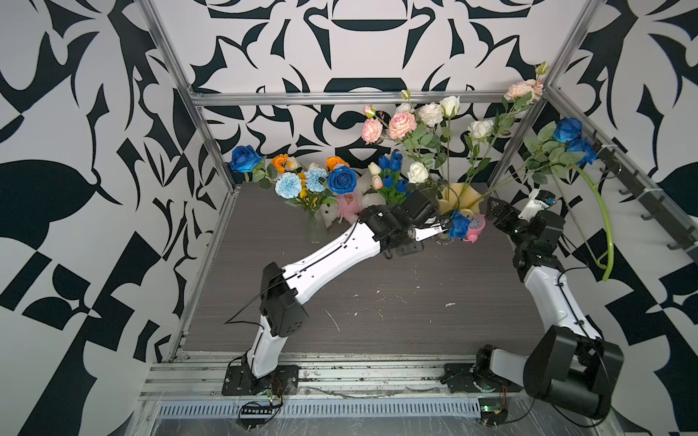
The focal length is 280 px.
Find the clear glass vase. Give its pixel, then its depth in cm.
(315, 235), 100.4 cm
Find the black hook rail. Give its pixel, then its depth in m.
(665, 207), 0.566 m
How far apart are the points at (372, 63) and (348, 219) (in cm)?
54.6
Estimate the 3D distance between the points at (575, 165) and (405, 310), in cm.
60.9
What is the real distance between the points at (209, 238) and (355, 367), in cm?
74.0
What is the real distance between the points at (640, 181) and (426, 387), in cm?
71.3
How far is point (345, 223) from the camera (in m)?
1.08
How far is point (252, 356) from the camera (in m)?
0.62
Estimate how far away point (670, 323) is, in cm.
58.5
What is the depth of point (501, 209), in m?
0.74
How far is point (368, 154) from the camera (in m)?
1.16
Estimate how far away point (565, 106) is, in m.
0.83
